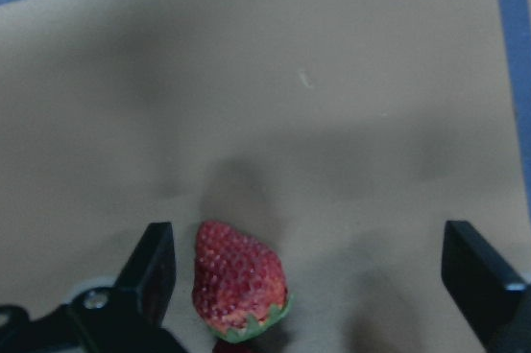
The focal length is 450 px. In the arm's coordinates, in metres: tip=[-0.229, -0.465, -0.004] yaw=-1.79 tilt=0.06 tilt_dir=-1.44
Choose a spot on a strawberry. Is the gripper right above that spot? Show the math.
Strawberry: at (239, 295)
Where the gripper would land: (305, 237)
Error right in the picture: about -0.023 m
Error up in the picture: about -0.006 m
Picture right, in the arm's axes = (cos(yaw), sin(yaw)) = (cos(-1.79), sin(-1.79)) = (-0.217, -0.976)
Picture up, in the arm's axes = (-sin(yaw), cos(yaw)) = (0.976, -0.217)
Move = error right * picture right + error up * picture up = -0.023 * (-0.217, -0.976) + (-0.006) * (0.976, -0.217) = (-0.001, 0.024) m
Target = tip + move = (-0.229, -0.465) + (-0.001, 0.024) = (-0.230, -0.441) m
Length of the move = sqrt((-0.001)^2 + 0.024^2) = 0.024 m
Lined up (within 0.02 m)? 0.024 >= 0.02, so no
